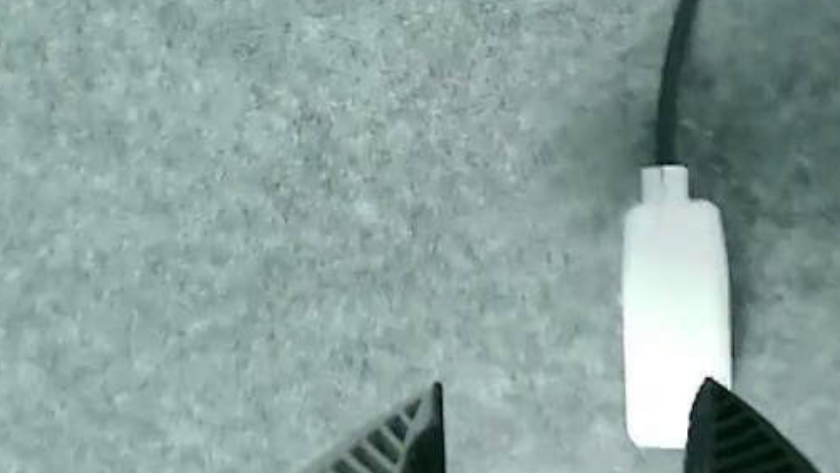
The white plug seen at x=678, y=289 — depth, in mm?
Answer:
150
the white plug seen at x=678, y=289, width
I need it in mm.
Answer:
21
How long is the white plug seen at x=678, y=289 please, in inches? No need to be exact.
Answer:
2
